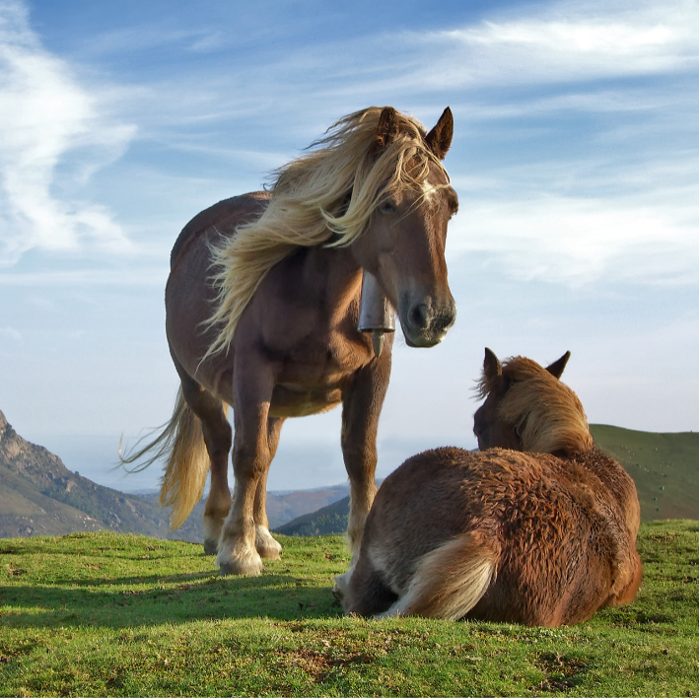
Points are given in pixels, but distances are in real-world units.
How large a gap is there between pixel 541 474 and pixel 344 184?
3269 mm

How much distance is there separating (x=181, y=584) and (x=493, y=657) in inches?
198

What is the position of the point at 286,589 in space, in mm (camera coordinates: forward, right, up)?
(7609, -608, -2309)

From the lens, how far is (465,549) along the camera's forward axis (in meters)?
4.94

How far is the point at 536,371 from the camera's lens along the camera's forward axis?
741cm

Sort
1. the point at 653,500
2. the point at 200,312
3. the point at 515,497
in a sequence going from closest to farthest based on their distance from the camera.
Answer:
the point at 515,497
the point at 200,312
the point at 653,500

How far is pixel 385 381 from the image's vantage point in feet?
27.4

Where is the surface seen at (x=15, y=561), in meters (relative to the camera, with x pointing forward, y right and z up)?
(10.50, -4.44, -2.82)

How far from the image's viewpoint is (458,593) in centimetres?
493

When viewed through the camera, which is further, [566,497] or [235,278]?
[235,278]

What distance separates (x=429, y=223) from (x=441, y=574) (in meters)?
2.90

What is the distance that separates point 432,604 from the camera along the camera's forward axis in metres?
5.01

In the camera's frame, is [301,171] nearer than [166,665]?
No

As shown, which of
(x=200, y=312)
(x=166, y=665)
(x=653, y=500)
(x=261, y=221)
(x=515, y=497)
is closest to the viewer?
(x=166, y=665)

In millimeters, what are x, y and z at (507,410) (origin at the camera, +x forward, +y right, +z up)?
(7441, 1487, -576)

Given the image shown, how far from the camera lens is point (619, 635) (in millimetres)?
5328

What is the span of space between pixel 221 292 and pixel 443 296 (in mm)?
3278

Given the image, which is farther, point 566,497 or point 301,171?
point 301,171

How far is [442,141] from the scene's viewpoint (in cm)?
714

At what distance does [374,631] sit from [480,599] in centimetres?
87

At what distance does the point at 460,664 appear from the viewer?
4.19 m

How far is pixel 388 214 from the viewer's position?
6695mm

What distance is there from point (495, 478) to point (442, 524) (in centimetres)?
51
